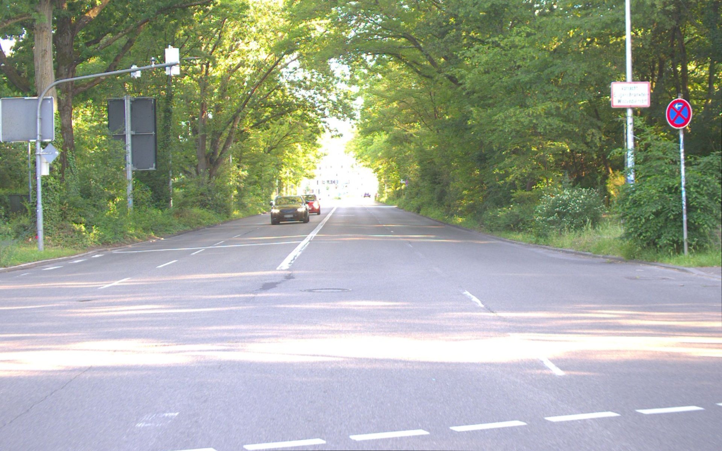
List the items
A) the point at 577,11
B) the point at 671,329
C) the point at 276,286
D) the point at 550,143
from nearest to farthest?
1. the point at 671,329
2. the point at 276,286
3. the point at 550,143
4. the point at 577,11

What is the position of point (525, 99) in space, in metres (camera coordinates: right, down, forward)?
(5.52, -4.01, 42.62)

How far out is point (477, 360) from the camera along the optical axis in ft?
38.5

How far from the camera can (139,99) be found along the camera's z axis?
53.8 meters

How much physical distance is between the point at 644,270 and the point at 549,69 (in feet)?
61.2

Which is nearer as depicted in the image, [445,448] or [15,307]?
[445,448]

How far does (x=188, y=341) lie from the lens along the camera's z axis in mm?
13782

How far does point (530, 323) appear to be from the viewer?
49.4 ft

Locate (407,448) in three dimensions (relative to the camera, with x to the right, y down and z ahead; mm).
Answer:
(299, 1375, 7846)

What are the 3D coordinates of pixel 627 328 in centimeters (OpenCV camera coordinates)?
(300, 120, 1439)

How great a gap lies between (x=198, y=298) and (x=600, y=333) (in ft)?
23.4

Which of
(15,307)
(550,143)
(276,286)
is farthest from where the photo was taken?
(550,143)

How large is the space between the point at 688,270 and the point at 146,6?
26600 mm

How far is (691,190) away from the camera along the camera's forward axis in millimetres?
26324

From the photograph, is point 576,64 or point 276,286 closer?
point 276,286

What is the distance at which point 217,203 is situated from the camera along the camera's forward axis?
78.2 meters

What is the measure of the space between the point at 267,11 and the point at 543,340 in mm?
65089

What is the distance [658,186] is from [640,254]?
6.55ft

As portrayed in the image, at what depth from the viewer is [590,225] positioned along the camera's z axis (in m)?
35.5

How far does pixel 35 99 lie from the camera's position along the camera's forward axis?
36927mm

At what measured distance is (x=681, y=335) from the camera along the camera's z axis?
13.8m

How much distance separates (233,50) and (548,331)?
64.2 m

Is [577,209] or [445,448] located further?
[577,209]
